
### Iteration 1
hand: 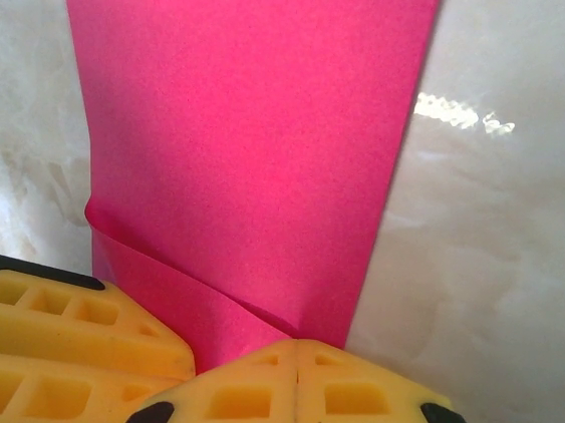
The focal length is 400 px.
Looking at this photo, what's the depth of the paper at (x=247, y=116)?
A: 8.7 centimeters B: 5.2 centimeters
A
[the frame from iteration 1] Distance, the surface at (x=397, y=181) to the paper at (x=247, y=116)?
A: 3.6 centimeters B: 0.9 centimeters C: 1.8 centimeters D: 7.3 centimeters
A

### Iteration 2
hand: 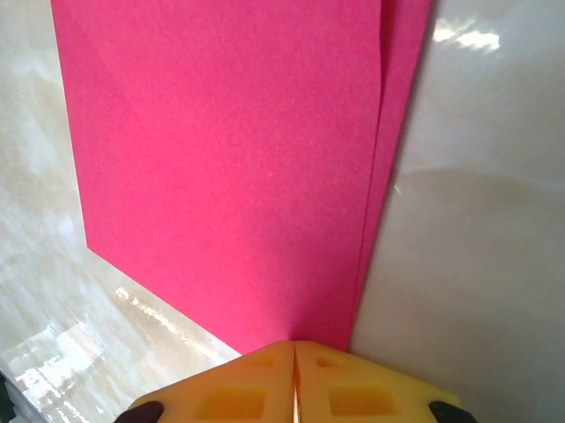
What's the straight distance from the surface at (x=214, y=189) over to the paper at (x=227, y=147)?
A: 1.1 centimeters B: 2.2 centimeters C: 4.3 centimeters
A

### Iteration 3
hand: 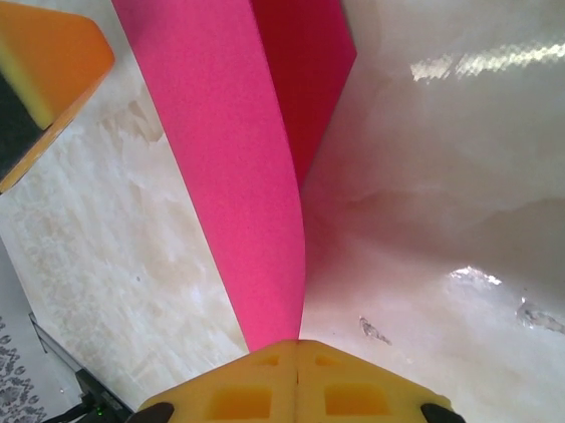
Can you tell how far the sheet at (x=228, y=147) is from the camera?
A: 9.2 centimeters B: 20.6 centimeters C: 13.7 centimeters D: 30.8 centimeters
C
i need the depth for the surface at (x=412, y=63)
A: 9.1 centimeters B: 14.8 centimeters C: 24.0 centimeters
A

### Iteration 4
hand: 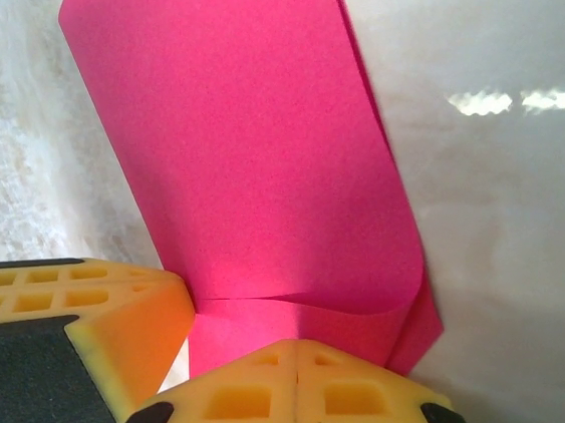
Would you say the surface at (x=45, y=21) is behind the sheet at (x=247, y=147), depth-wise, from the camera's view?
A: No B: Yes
B
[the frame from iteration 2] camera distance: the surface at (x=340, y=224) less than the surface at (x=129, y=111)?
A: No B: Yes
B
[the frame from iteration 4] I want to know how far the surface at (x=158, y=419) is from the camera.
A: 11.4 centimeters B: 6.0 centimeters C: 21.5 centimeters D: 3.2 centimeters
B
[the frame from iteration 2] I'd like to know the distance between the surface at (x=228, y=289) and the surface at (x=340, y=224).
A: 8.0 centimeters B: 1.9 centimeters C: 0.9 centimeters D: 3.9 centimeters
D
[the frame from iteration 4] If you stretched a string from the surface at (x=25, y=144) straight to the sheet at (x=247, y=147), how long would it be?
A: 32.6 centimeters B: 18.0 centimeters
B
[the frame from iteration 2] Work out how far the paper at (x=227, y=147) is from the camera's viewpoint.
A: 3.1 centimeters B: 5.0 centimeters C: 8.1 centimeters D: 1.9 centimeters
C
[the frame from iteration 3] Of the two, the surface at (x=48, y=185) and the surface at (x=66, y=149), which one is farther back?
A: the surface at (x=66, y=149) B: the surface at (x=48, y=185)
B
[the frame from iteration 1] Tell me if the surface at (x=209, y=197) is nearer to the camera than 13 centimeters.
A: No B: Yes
B
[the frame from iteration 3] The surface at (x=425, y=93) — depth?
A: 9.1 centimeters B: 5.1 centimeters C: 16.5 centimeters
A
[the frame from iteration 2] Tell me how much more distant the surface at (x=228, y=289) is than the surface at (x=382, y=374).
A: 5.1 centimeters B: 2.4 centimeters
B
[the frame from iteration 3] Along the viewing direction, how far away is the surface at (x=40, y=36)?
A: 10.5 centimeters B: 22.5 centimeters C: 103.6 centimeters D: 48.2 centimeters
A
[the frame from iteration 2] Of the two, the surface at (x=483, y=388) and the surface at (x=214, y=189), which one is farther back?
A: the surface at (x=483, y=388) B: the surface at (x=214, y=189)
B
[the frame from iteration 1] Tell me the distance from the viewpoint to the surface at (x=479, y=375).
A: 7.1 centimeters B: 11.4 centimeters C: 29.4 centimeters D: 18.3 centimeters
A
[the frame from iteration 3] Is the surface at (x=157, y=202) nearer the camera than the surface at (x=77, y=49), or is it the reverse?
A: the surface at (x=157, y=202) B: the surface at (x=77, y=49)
B
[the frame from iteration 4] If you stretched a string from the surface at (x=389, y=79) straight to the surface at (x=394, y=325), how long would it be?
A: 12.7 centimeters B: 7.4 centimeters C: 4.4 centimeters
C
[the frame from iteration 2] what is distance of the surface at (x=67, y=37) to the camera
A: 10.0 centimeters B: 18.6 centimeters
A
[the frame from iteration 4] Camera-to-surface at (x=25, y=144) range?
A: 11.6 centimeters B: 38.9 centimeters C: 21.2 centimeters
C
